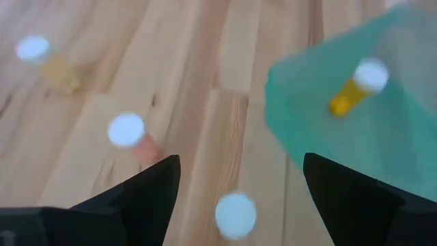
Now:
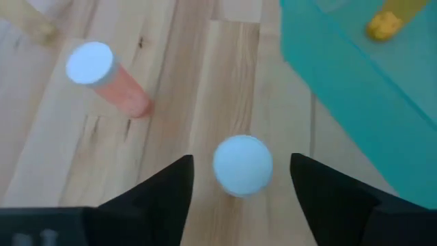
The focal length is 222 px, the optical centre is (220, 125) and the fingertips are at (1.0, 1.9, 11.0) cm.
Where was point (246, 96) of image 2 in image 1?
[236, 152]
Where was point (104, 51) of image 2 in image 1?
[137, 122]
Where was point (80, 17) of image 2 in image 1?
[104, 75]
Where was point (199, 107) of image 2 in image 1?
[198, 159]
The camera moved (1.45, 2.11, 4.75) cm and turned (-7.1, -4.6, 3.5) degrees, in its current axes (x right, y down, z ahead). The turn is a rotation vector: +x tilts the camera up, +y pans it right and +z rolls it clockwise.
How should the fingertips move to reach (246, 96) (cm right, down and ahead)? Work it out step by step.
In image 1: (236, 152)
Lens distortion: small
Corrected for the turn = (236, 152) rotated by (7.1, 4.6, -3.5) degrees = (255, 123)
Disparity in y = 123 − 96 = 27 px
Pixels from centre = 123 − 125 = -2 px
Depth = (focal length × move down − pixels from centre × move ahead) ÷ disparity = (222 × 2.11 − (-2) × 4.75) ÷ 27 = (468.42 − (-9.5)) ÷ 27 = 477.92 ÷ 27 = 17.7 cm
Right of the camera = (x − centre x) × depth ÷ focal length = (246 − 220) × 17.7 ÷ 222 = 2.1 cm
Down from the camera = (y − centre y) × depth ÷ focal length = (96 − 125) × 17.7 ÷ 222 = -2.3 cm
Offset = (right, down, depth) − fingertips = (2.1, -2.3, 17.7) − (1.0, 1.9, 11.0) = (1.1, -4.2, 6.7) cm
Would the fingertips close on that exact spot? no
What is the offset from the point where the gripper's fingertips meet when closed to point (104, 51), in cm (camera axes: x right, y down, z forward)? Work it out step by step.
In image 1: (137, 122)
Lens distortion: small
Corrected for the turn = (137, 122) rotated by (7.1, 4.6, -3.5) degrees = (155, 99)
Disparity in x = 155 − 104 = 51 px
Pixels from centre = 155 − 220 = -65 px
Depth = (focal length × move right − pixels from centre × move ahead) ÷ disparity = (222 × 1.45 − (-65) × 4.75) ÷ 51 = (321.9 − (-308.75)) ÷ 51 = 630.65 ÷ 51 = 12.4 cm
Right of the camera = (x − centre x) × depth ÷ focal length = (104 − 220) × 12.4 ÷ 222 = -6.5 cm
Down from the camera = (y − centre y) × depth ÷ focal length = (51 − 125) × 12.4 ÷ 222 = -4.1 cm
Offset = (right, down, depth) − fingertips = (-6.5, -4.1, 12.4) − (1.0, 1.9, 11.0) = (-7.5, -6.0, 1.4) cm
Would the fingertips close on that exact spot? no
